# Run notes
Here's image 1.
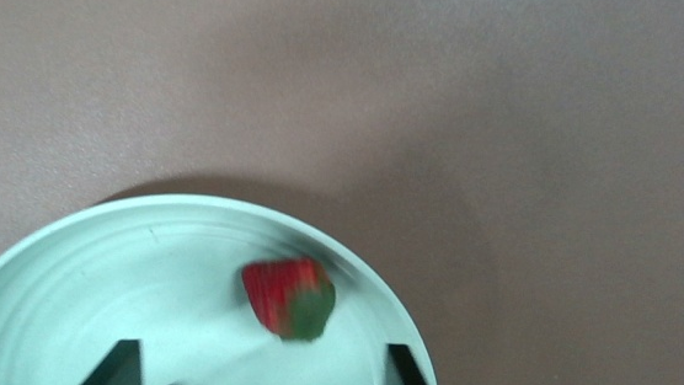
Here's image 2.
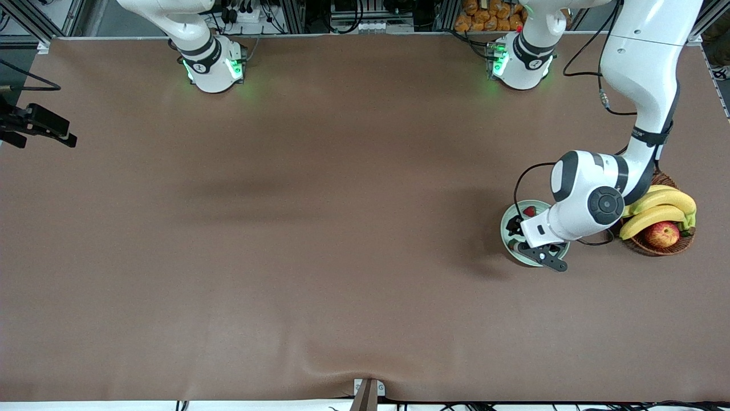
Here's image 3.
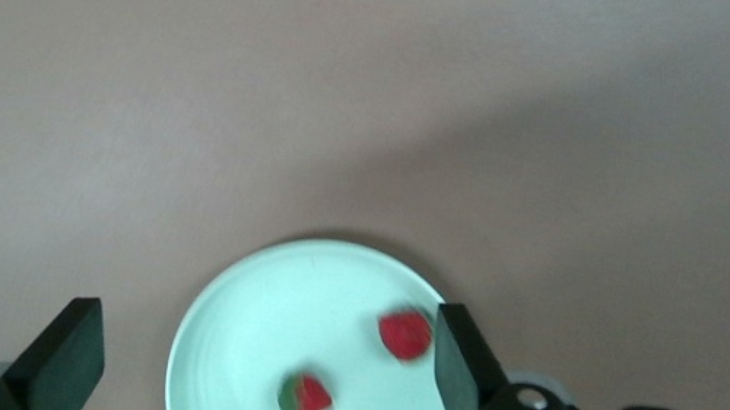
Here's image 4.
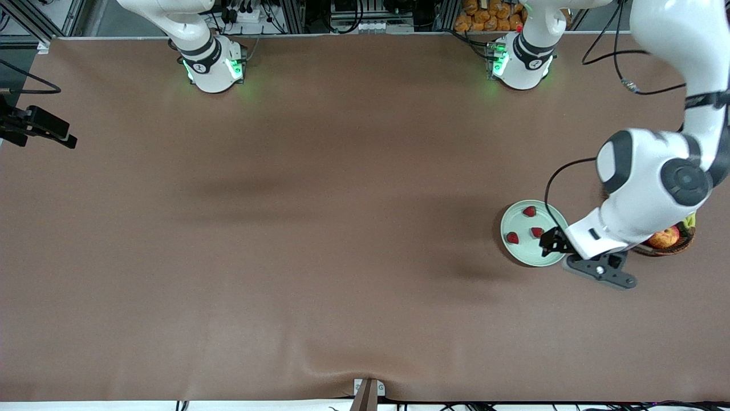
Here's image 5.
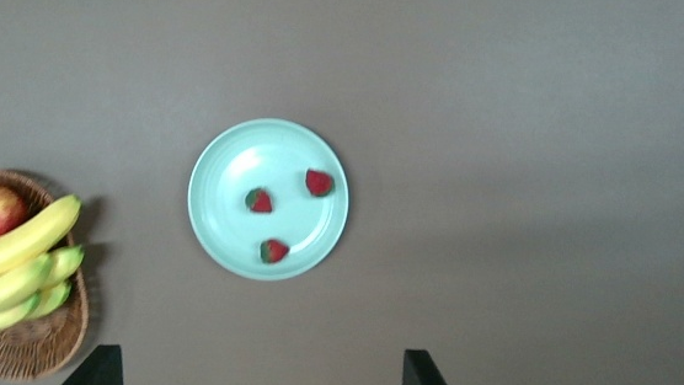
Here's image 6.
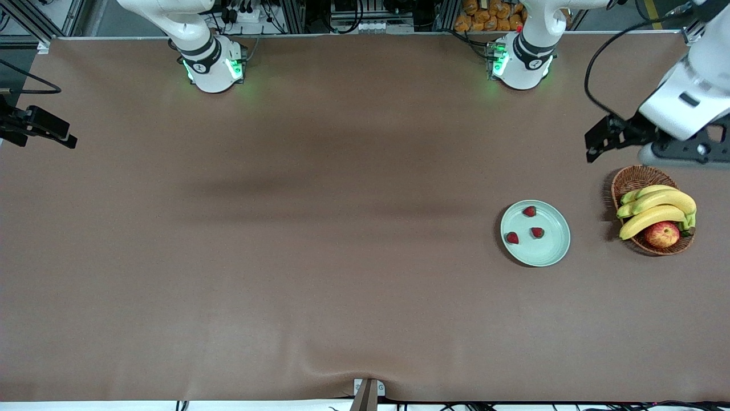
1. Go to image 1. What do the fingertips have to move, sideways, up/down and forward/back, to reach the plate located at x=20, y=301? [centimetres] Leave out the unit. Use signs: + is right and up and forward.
-9.5, 2.0, 1.9
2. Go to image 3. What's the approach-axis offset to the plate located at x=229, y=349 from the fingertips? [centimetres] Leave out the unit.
20.4
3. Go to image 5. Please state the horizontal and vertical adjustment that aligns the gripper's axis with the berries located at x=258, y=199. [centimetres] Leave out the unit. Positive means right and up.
-3.4, 2.0
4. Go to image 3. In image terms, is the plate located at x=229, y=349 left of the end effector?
yes
